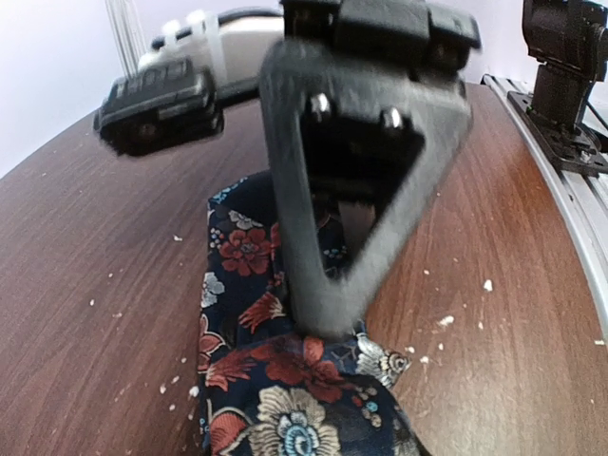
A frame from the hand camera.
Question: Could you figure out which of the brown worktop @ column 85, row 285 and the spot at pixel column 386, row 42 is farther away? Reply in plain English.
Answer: Comparing the brown worktop @ column 85, row 285 with the spot at pixel column 386, row 42, the object at greater depth is the brown worktop @ column 85, row 285.

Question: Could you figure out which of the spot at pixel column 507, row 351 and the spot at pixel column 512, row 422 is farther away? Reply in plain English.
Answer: Comparing the spot at pixel column 507, row 351 with the spot at pixel column 512, row 422, the object at greater depth is the spot at pixel column 507, row 351.

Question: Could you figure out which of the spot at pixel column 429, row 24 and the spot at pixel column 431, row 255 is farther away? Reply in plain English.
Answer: Comparing the spot at pixel column 429, row 24 with the spot at pixel column 431, row 255, the object at greater depth is the spot at pixel column 431, row 255.

